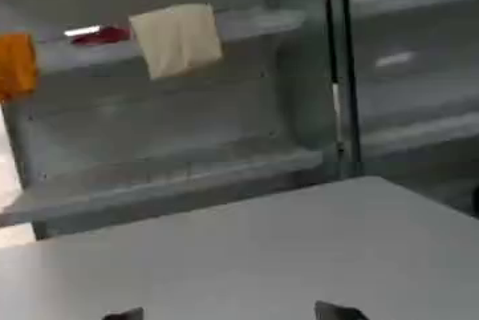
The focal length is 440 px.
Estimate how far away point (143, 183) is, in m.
1.212
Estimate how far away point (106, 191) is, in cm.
120.2
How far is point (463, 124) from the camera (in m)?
1.293
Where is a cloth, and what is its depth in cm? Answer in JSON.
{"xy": [177, 33], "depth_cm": 109.3}
